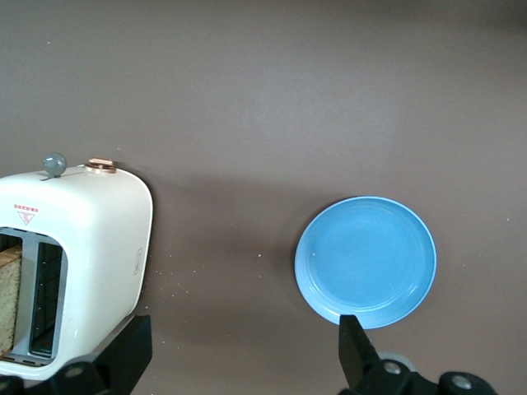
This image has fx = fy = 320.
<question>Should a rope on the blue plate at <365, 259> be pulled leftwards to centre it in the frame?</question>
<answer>yes</answer>
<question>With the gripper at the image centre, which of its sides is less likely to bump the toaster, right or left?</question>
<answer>right</answer>
